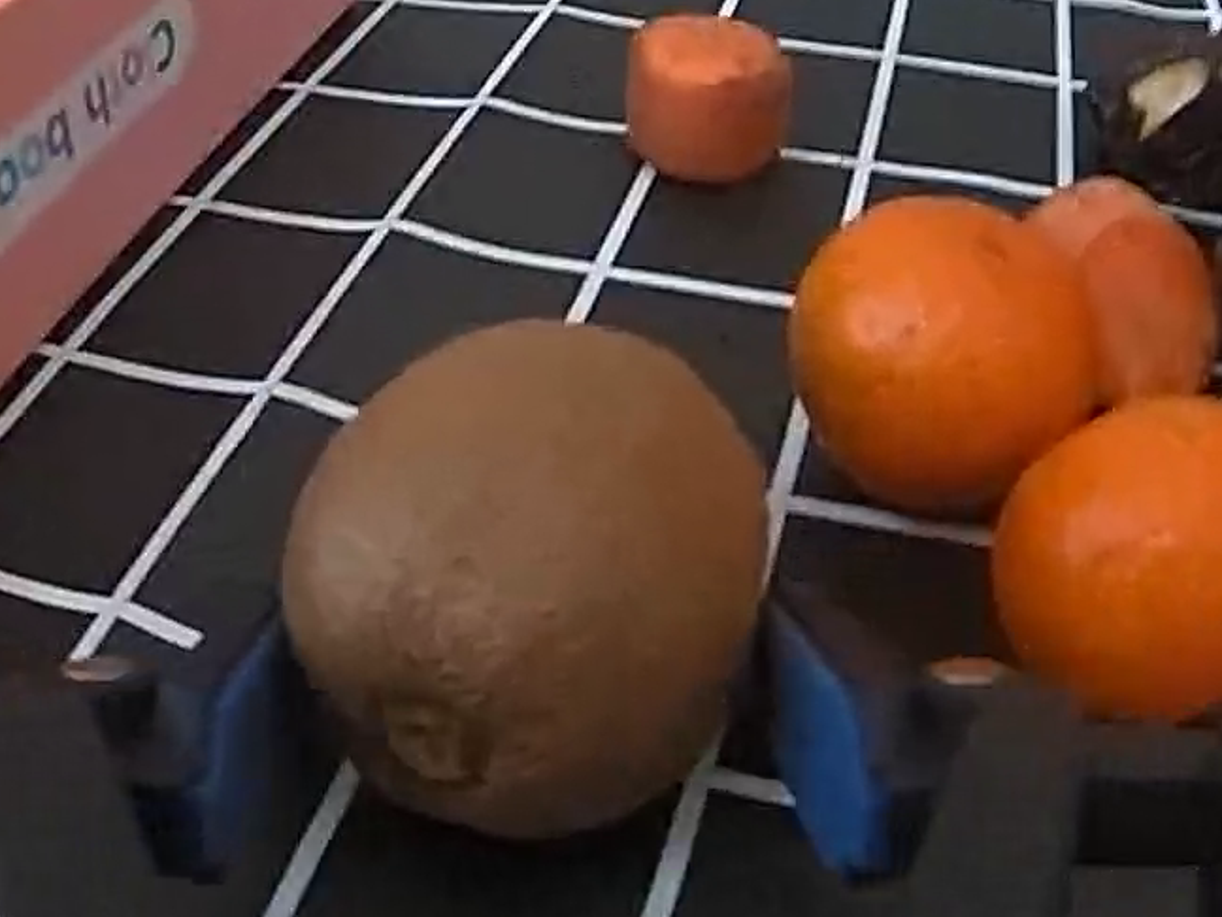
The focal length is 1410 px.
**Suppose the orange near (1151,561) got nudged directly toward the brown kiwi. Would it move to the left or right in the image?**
left

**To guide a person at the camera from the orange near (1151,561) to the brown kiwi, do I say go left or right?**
left

